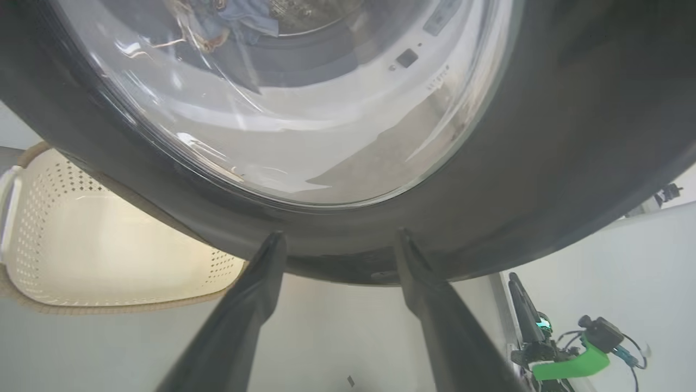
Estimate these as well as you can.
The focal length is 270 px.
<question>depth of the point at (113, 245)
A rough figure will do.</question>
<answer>42 cm</answer>
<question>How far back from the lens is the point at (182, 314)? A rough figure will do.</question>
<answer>44 cm</answer>
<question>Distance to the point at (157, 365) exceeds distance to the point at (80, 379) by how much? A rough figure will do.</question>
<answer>6 cm</answer>
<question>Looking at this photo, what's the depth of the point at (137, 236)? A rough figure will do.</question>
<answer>45 cm</answer>
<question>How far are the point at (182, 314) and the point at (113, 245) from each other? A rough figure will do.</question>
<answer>16 cm</answer>
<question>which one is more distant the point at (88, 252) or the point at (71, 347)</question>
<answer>the point at (88, 252)</answer>
